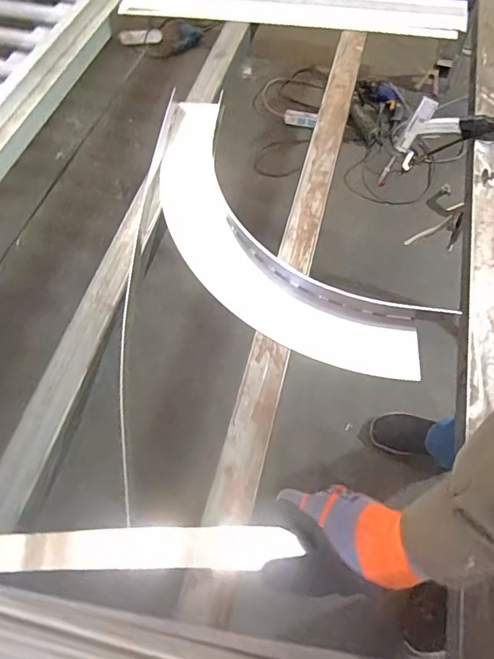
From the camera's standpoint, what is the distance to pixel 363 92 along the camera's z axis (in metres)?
1.70

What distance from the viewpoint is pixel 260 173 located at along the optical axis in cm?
162.8

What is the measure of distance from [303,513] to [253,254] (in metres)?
0.41

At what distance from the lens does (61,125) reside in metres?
1.74

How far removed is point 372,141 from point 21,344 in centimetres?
131.2

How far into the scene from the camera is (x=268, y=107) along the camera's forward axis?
1713mm

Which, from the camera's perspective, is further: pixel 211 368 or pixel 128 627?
pixel 211 368

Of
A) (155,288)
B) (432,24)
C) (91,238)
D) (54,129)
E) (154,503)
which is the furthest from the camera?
(54,129)

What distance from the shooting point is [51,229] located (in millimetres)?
1617

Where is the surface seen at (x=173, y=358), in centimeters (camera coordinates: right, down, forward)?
(-20.1, 7.1, 136.2)

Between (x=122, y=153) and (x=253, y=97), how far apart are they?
57.7 cm

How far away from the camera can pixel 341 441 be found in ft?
4.24

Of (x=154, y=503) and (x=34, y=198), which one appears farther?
(x=34, y=198)

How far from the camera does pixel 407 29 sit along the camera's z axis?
997 millimetres

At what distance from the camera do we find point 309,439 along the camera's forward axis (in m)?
1.30

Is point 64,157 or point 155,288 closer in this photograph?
point 155,288

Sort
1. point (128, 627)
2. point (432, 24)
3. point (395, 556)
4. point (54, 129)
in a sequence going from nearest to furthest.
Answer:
point (395, 556)
point (128, 627)
point (432, 24)
point (54, 129)

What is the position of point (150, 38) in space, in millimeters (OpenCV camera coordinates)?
(-405, -1216, 1880)

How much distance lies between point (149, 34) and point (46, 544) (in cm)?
196.2

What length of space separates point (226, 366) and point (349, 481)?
438 millimetres

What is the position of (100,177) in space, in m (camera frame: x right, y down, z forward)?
(-0.518, -0.539, 1.663)

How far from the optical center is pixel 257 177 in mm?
1621

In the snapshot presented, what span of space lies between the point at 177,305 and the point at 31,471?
0.77 m
